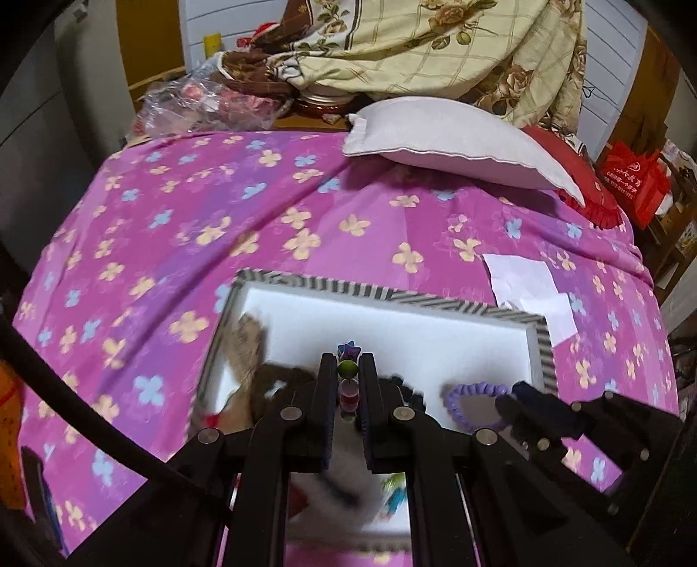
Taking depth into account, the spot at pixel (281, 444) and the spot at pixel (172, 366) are 23 cm apart.
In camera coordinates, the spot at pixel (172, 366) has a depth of 22 cm.
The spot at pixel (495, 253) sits 33 cm from the camera.
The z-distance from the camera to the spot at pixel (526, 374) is 24 cm.
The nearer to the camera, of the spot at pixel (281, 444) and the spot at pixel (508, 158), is the spot at pixel (281, 444).
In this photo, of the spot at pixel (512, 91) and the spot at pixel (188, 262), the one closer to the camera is the spot at pixel (188, 262).
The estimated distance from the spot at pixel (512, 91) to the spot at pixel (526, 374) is 78 cm.
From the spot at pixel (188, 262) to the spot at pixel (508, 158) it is 44 cm.
